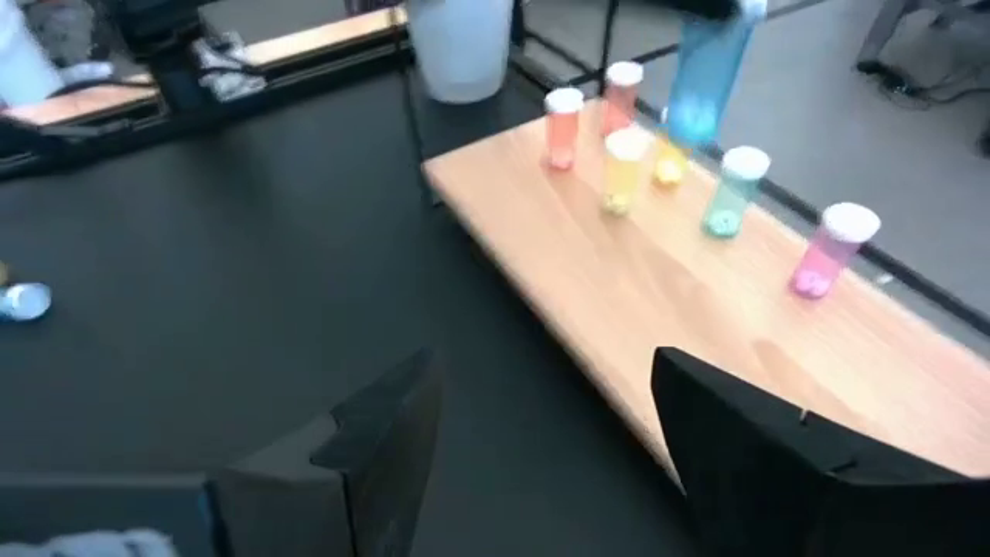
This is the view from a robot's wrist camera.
- Which direction, left or right as seen in the image, should the teal bottle at (735, 191) be nudged to get it farther from the pink bottle at (565, 127)?
- right
- To crop the purple-pink bottle at (834, 249) out of this picture while leaving the pink bottle at (565, 127) in, which edge, right or left, should the crop come from?
- right
- Suppose the arm on whichever side of the frame is closer handles the purple-pink bottle at (834, 249). Is that the left-side arm?
- no
